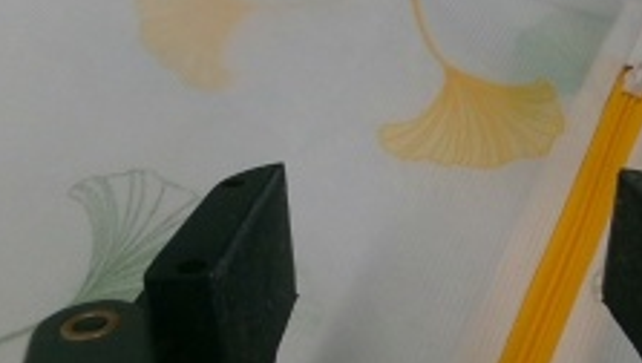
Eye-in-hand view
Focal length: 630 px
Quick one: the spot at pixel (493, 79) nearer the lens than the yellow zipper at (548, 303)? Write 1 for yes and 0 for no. 0
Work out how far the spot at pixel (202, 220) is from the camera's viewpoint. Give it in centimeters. roughly 9.1 cm
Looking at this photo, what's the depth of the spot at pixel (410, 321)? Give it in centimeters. roughly 13.4 cm
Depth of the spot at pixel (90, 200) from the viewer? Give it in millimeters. roughly 155 mm
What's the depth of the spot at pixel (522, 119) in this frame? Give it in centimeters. roughly 16.5 cm
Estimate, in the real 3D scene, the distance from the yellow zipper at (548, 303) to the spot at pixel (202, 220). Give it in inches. roughly 3.3 in
